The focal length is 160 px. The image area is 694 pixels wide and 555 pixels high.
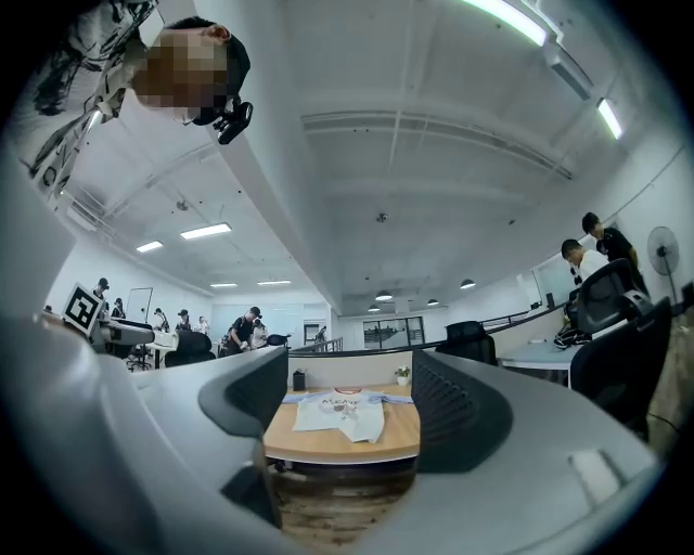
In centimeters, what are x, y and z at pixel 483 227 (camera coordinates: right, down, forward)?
(384.4, -123.9, 372.9)

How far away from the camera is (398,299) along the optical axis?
6.731 metres

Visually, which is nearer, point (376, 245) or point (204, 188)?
point (204, 188)

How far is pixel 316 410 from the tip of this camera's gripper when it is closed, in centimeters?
91.6

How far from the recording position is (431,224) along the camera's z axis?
3782 mm

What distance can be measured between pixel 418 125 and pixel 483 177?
193.6cm

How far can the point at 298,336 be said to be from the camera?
18.647ft

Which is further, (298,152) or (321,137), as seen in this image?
(321,137)

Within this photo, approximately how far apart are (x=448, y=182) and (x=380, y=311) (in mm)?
5303

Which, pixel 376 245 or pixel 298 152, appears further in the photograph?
pixel 376 245

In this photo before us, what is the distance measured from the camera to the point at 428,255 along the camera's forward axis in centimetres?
503.6

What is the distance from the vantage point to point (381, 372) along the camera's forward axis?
3.849 ft

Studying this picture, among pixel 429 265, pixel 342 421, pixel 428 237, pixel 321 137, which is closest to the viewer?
pixel 342 421

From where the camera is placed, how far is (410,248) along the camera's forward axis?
4.686 m

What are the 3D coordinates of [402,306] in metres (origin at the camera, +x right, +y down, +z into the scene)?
(2.410, 1.475, 6.637)

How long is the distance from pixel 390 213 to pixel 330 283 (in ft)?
7.204

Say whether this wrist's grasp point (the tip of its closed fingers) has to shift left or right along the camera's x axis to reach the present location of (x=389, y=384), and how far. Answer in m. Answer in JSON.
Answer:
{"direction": "right", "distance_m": 0.346}

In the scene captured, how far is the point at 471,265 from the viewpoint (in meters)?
5.360

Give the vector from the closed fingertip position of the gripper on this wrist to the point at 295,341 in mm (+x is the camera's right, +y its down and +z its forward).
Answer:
(-1827, 2534, 5486)

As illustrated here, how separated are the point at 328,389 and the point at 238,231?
422.7cm

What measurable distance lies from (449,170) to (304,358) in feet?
11.758

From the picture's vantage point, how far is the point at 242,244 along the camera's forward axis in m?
4.255

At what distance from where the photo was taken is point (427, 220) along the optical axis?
3.645 meters

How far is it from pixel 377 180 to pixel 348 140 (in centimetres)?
92.3

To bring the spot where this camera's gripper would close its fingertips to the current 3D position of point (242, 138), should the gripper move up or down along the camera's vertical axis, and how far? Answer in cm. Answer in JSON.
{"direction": "up", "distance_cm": 82.2}

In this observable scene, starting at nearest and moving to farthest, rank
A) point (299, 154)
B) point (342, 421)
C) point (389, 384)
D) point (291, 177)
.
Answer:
1. point (342, 421)
2. point (389, 384)
3. point (291, 177)
4. point (299, 154)

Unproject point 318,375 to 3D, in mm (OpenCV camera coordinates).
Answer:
(-220, 838, 1180)
